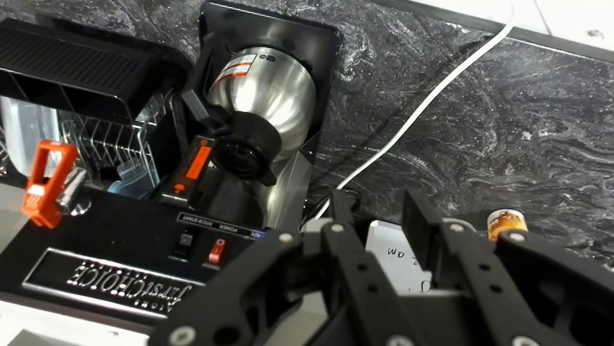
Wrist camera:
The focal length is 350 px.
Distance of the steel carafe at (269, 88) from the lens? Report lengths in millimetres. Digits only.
510
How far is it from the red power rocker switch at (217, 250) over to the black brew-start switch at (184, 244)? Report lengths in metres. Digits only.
0.028
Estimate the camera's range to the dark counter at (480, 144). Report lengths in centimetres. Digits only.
64.3
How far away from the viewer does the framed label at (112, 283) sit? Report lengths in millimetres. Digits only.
270
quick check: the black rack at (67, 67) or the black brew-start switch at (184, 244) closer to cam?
black brew-start switch
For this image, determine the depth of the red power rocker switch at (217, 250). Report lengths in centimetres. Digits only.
30.2
